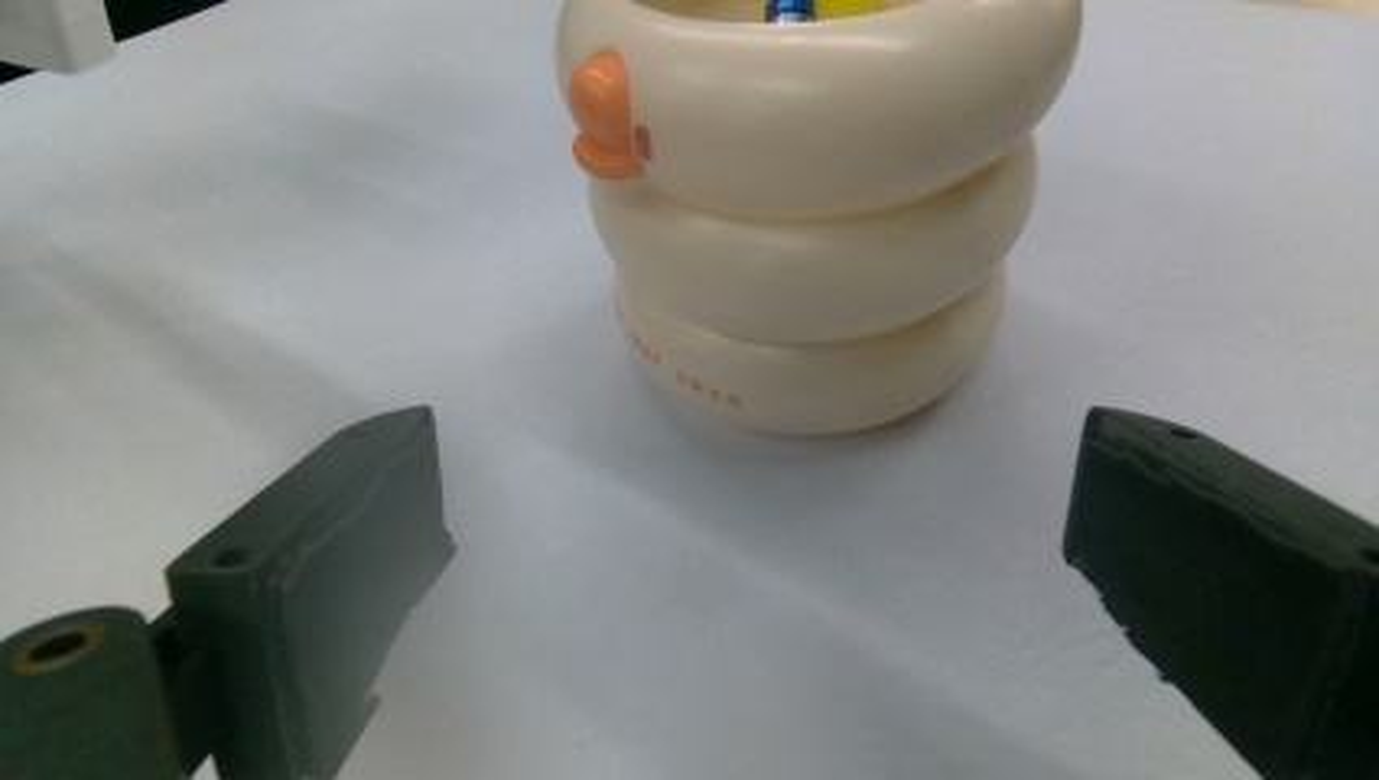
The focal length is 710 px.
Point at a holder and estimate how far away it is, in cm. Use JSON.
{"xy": [814, 212], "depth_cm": 12.6}
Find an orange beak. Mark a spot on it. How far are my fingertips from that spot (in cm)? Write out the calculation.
Where the fingertips would meet: pixel (744, 430), depth ≈ 11.2 cm
Orange beak: pixel (609, 121), depth ≈ 12.3 cm
Forward = object depth - fingertip depth = 12.3 - 11.2 = 1.1 cm
Right of the fingertips ≈ -2.2 cm
Down from the fingertips ≈ -5.3 cm
Straight-line distance = √(forward² + right² + down²) = √(1.1² + (-2.2)² + (-5.3)²) = 5.8 cm
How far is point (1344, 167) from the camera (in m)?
0.226
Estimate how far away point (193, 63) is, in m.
0.394
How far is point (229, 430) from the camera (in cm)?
20.2
